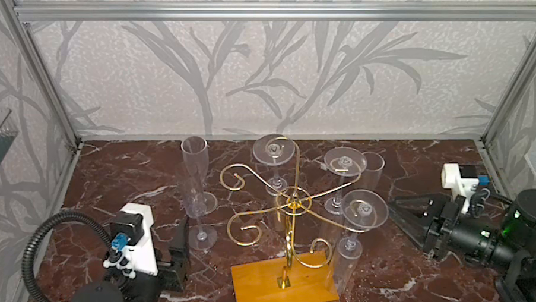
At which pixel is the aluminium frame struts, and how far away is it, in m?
(29, 13), 0.960 m
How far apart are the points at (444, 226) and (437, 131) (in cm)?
77.3
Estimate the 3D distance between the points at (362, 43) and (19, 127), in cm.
84.2
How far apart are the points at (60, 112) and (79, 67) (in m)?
0.15
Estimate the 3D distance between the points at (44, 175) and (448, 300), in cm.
102.2
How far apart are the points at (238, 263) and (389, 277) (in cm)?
33.6
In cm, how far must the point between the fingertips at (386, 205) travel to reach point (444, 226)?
10.5
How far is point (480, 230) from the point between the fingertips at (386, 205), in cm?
13.4
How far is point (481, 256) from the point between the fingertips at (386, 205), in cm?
14.8
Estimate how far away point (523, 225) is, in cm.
53.3
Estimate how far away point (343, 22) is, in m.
1.02
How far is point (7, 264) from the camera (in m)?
0.98
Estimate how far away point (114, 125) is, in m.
1.25
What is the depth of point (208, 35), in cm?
103.4
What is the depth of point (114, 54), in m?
1.07
